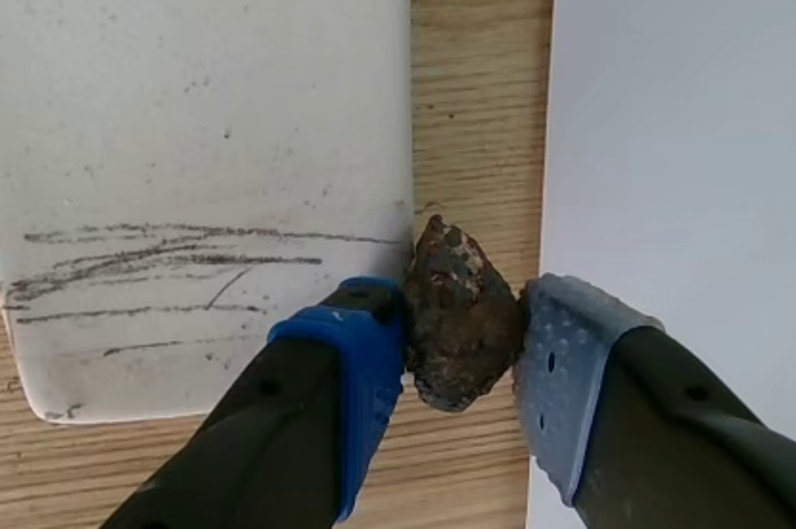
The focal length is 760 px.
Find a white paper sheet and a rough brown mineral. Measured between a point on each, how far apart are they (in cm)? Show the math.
White paper sheet: pixel (775, 102), depth ≈ 12.3 cm
Rough brown mineral: pixel (465, 313), depth ≈ 13.1 cm
Gap across the image ≈ 6.1 cm
Depth gap = 13.1 - 12.3 = 0.8 cm
Straight-line distance = √(gap across the image² + depth gap²) = √(6.1² + 0.8²) = 6.2 cm
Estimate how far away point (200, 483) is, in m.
0.088
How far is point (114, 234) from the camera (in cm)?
10.2
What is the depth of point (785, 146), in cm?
12.7
